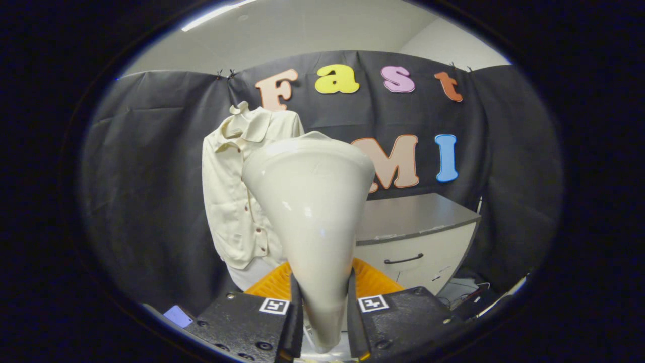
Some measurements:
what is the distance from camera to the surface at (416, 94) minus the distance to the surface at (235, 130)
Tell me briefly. Around 0.175 m deeper.
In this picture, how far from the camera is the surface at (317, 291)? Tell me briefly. 0.086 m.
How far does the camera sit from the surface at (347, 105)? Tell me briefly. The depth is 0.676 m.
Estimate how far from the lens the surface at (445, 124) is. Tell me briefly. 0.619 m.
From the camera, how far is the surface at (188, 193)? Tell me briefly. The surface at (188, 193) sits about 0.553 m away.
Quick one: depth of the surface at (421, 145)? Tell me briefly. Somewhere near 0.675 m.
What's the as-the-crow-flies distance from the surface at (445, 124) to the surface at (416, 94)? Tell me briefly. Somewhere around 0.233 m.
